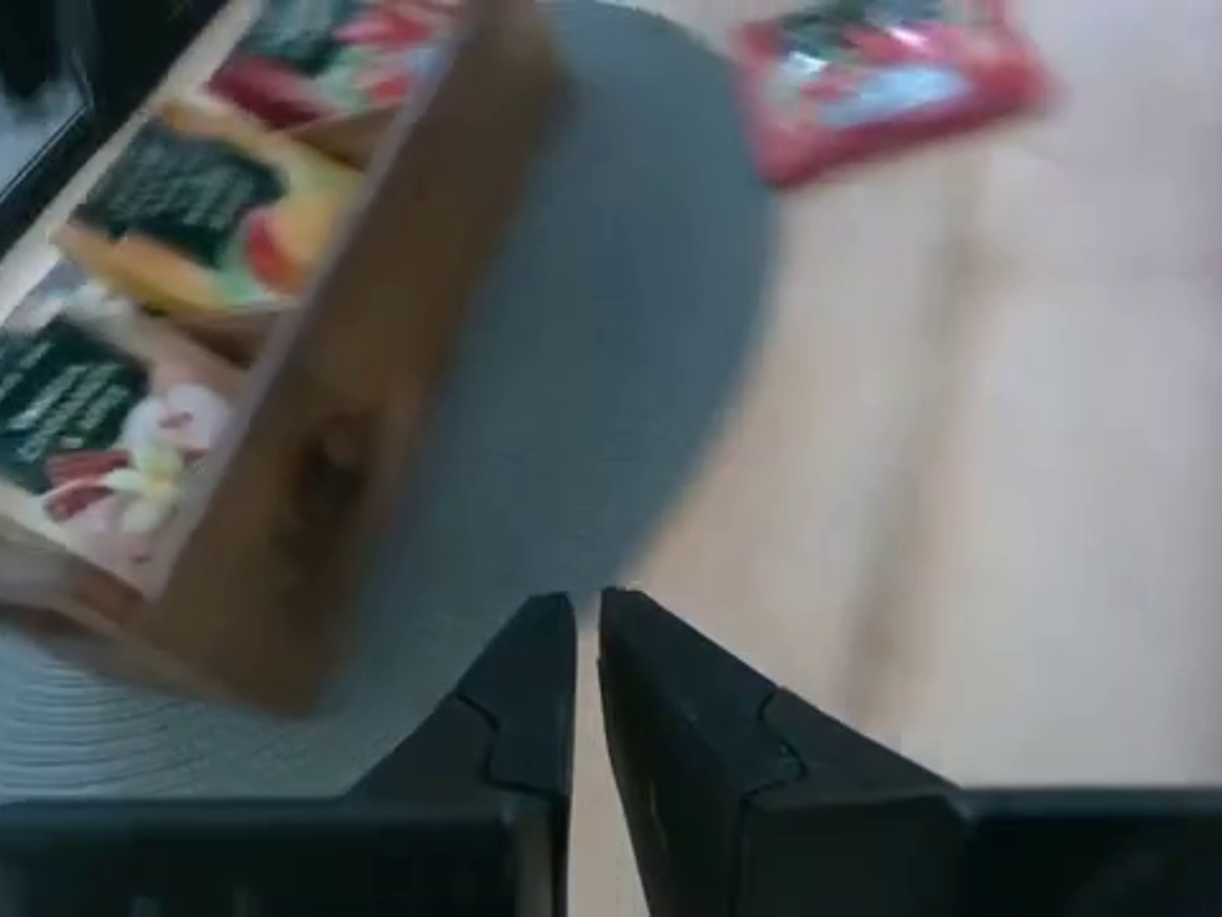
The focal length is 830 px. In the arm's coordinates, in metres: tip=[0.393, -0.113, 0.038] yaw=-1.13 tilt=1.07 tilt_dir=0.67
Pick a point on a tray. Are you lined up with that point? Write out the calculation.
Tray: at (367, 383)
Going straight down, the gripper lands at: (657, 725)
Gap right in the image ≈ -0.061 m
Gap up in the image ≈ 0.094 m
Image right, in the arm's axes = (cos(yaw), sin(yaw)) = (cos(-1.13), sin(-1.13)) = (0.427, -0.904)
Image up, in the arm's axes = (-sin(yaw), cos(yaw)) = (0.904, 0.427)
Move = gap right · image right + gap up · image up = -0.061 · (0.427, -0.904) + 0.094 · (0.904, 0.427) = (0.059, 0.095) m
New position = tip + move = (0.393, -0.113) + (0.059, 0.095) = (0.452, -0.018) m
Distance to move = √(0.059² + 0.095²) = 0.112 m
Lined up (within 0.02 m)? 0.112 ≥ 0.02, so no
